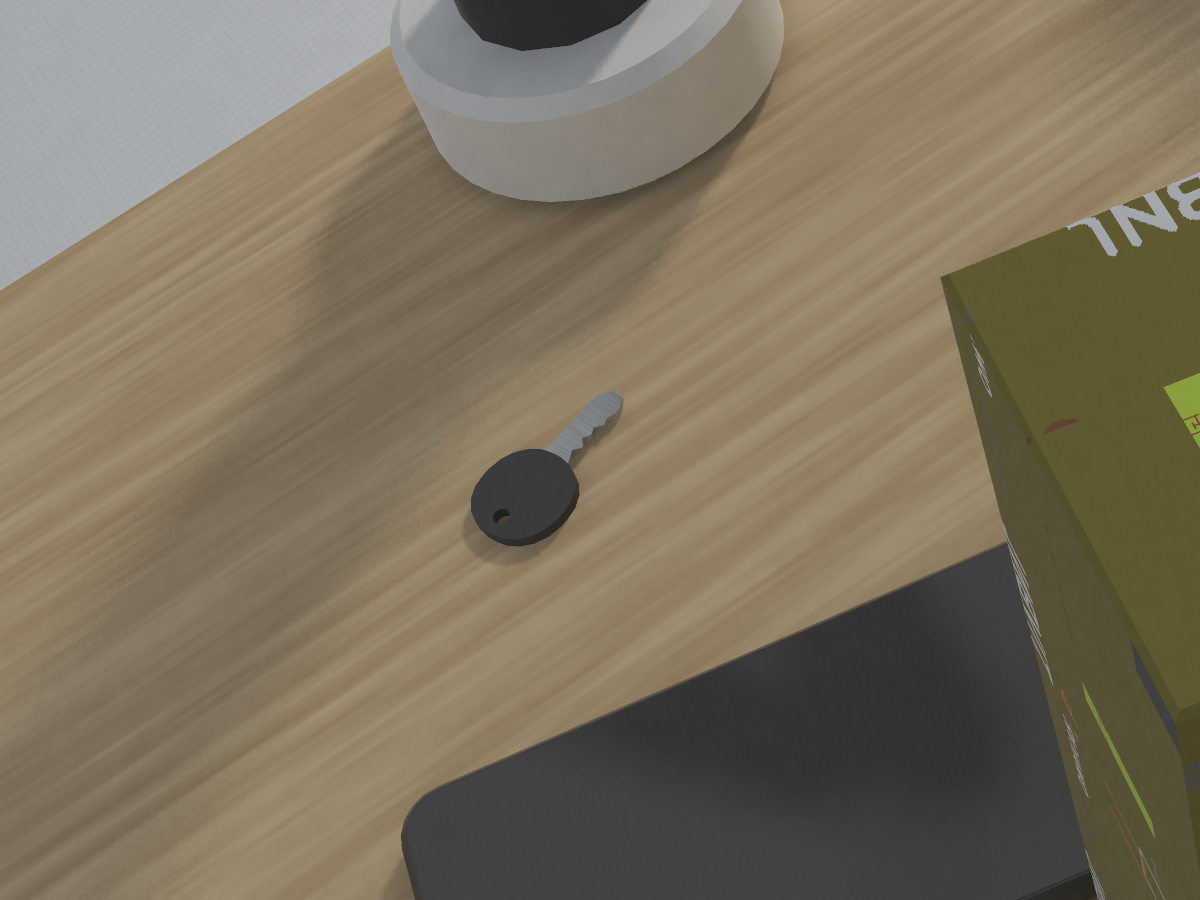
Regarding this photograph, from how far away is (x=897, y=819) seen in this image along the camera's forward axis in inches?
14.61

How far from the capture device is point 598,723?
402 mm

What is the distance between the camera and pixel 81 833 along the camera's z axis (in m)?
0.43

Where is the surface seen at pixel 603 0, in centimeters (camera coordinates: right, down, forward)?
(0.1, -10.4, 47.7)

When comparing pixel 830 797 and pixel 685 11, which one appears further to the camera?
pixel 685 11

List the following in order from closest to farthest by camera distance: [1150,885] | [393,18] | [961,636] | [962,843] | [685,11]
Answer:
[1150,885] < [962,843] < [961,636] < [685,11] < [393,18]

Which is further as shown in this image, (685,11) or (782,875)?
(685,11)

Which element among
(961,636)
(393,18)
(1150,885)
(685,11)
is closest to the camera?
(1150,885)

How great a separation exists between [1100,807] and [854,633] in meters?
0.12

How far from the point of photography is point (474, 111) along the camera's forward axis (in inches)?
19.07

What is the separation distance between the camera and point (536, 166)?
19.31 inches

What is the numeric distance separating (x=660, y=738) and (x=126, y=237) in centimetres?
23.1

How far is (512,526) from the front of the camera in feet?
1.46

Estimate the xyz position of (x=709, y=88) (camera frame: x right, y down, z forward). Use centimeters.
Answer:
(2.6, -8.5, 48.4)

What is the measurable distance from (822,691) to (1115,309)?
0.19m

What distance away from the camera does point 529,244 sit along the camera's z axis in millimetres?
499

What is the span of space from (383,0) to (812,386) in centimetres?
165.3

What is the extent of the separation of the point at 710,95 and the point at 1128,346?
0.936 ft

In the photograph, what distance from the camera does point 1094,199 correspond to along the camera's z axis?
45.5cm

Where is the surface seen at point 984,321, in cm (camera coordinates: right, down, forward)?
(4.1, -1.4, 21.9)

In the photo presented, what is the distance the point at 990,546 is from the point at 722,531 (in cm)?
5.6

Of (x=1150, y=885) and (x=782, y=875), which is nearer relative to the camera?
(x=1150, y=885)

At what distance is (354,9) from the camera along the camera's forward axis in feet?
6.66
